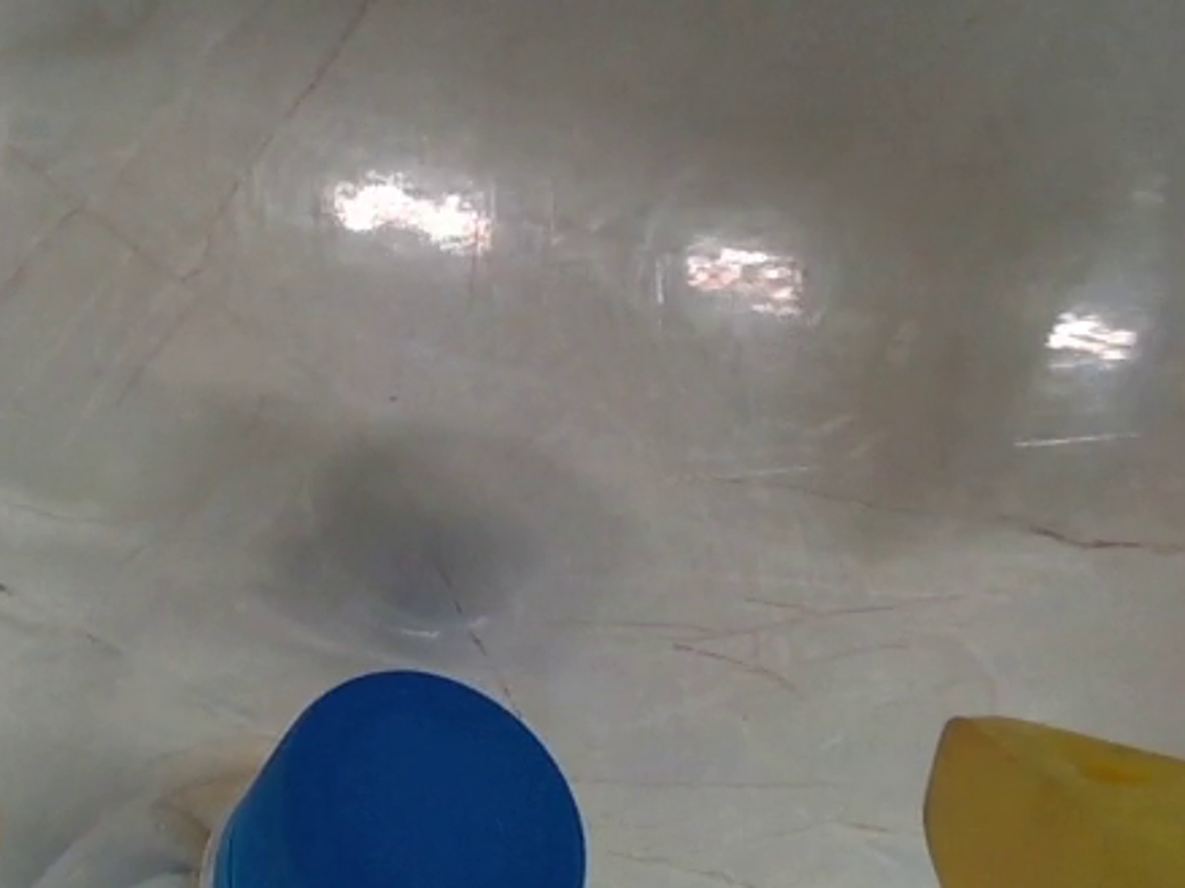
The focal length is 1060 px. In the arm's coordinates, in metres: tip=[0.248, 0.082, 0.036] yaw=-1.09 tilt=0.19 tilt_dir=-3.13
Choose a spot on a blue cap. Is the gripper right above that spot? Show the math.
Blue cap: at (403, 840)
Going straight down, the gripper lands at: (455, 779)
Offset right in the image ≈ -0.004 m
Offset up in the image ≈ 0.001 m
Image right, in the arm's axes = (cos(yaw), sin(yaw)) = (cos(-1.09), sin(-1.09)) = (0.462, -0.887)
Image up, in the arm's axes = (-sin(yaw), cos(yaw)) = (0.887, 0.462)
Move = offset right · image right + offset up · image up = -0.004 · (0.462, -0.887) + 0.001 · (0.887, 0.462) = (-0.001, 0.004) m
Target = tip + move = (0.248, 0.082) + (-0.001, 0.004) = (0.247, 0.086) m
Distance to move = √((-0.001)² + 0.004²) = 0.004 m
Lined up (within 0.02 m)? 0.004 < 0.02, so yes
